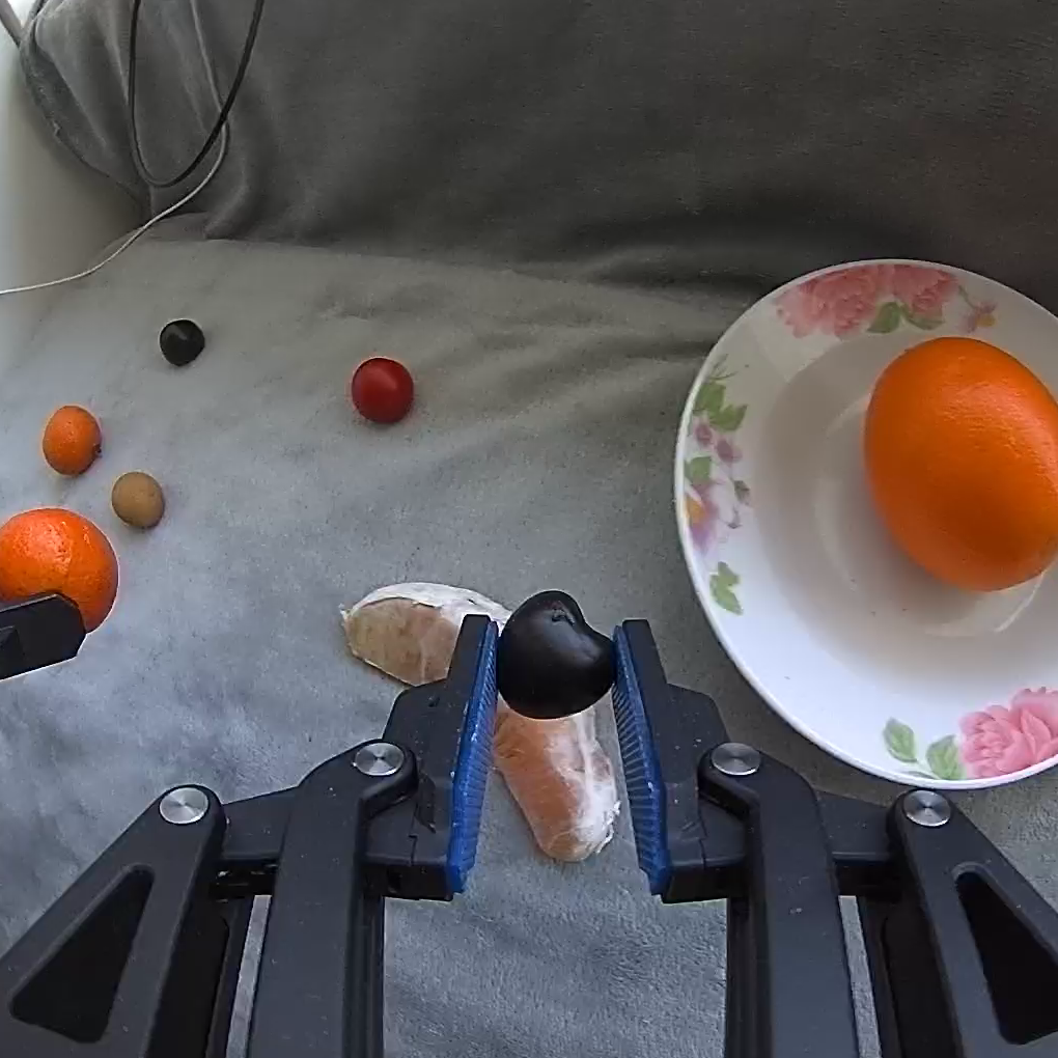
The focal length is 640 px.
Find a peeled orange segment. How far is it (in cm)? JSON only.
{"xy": [560, 781], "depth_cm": 15.9}
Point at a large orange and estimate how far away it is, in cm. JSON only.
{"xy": [972, 477], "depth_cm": 13.9}
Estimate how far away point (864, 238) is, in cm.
21.2
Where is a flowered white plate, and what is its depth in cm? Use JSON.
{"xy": [762, 641], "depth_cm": 15.9}
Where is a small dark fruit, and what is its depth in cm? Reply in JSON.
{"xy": [552, 669], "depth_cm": 11.2}
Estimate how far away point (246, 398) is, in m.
0.275
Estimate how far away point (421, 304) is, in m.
0.275
